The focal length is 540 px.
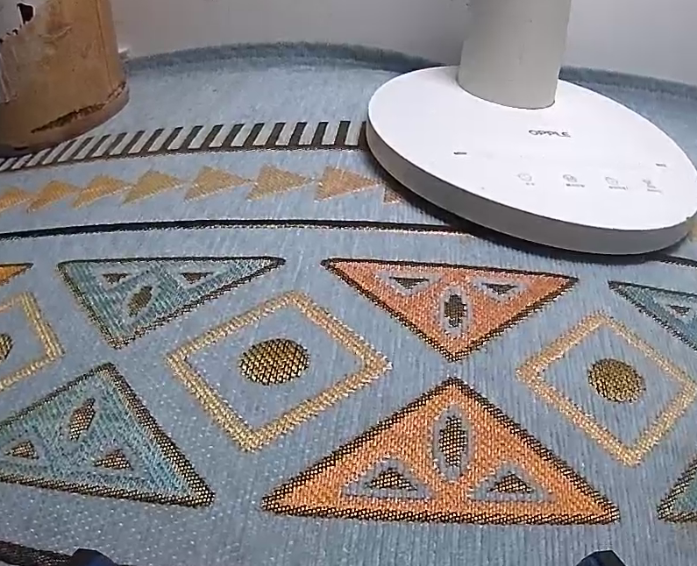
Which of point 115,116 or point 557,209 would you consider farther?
point 115,116

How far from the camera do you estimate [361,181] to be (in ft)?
0.718

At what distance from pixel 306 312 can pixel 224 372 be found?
0.105 ft

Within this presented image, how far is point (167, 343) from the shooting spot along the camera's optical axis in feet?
0.506

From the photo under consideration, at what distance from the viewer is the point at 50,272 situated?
18.2 cm

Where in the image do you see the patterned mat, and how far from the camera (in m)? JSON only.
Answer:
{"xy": [347, 429], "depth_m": 0.132}

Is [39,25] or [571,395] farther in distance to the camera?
[39,25]

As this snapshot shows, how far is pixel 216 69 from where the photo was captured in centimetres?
31.8

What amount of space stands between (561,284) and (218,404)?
0.119m

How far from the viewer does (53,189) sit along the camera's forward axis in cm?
22.7

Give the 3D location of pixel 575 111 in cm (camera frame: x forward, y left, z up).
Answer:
(25.0, -11.3, 9.2)

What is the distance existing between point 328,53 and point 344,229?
0.176m

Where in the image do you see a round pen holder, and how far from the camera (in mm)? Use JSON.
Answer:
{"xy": [32, 53], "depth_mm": 227}

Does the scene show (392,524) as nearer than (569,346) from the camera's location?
Yes

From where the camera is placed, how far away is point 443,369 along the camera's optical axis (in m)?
0.147

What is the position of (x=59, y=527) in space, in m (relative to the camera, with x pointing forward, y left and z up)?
(0.109, 0.072, -0.057)

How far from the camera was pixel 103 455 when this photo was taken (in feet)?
0.410

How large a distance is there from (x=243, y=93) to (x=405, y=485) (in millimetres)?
245

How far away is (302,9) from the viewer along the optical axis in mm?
300
